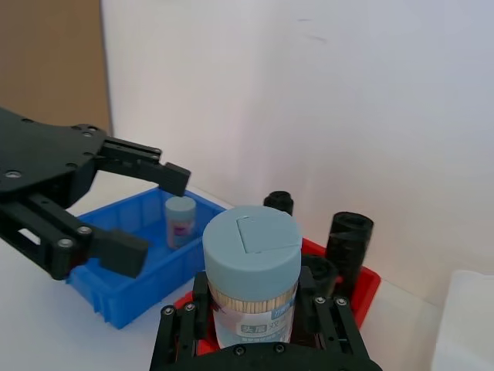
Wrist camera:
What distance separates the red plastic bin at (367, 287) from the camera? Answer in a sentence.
It's roughly 401mm from the lens.
